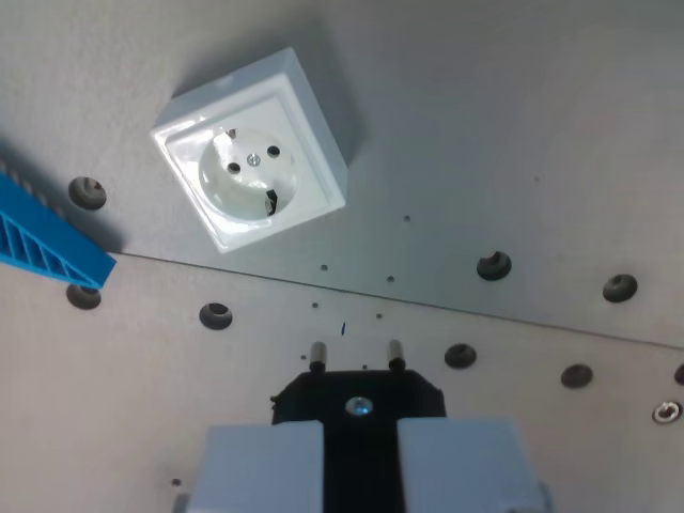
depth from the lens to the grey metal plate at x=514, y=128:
310 millimeters
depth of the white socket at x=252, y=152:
278 millimeters
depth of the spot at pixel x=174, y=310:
354 millimeters
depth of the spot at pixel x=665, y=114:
310 millimeters
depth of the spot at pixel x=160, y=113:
279 millimeters
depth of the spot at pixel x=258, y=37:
288 millimeters
